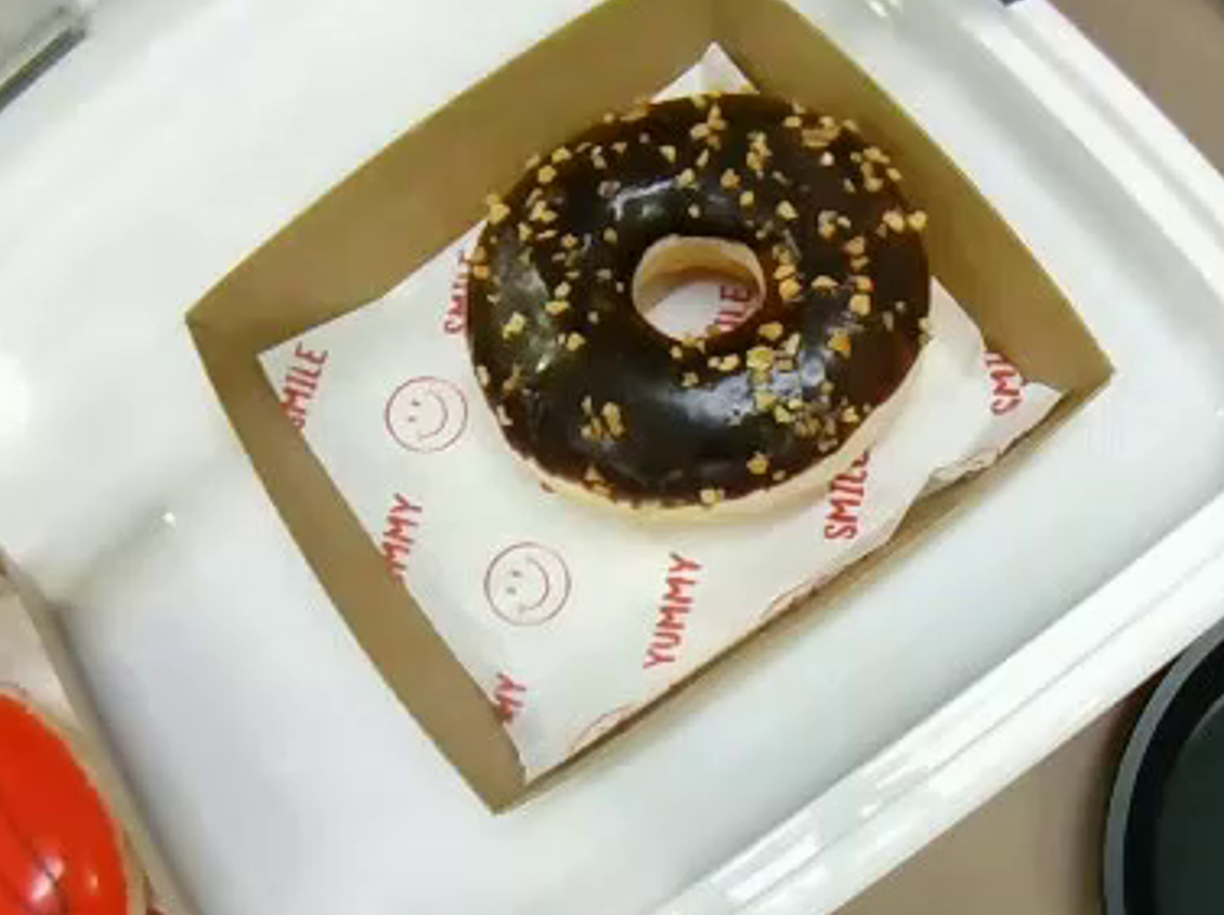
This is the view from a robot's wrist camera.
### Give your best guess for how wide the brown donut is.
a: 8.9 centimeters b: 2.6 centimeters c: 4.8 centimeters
a

